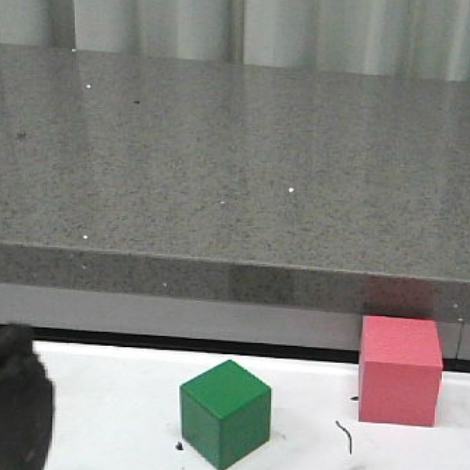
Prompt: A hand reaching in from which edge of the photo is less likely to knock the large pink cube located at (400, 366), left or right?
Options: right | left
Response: left

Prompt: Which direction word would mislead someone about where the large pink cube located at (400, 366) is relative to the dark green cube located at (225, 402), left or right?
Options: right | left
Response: left

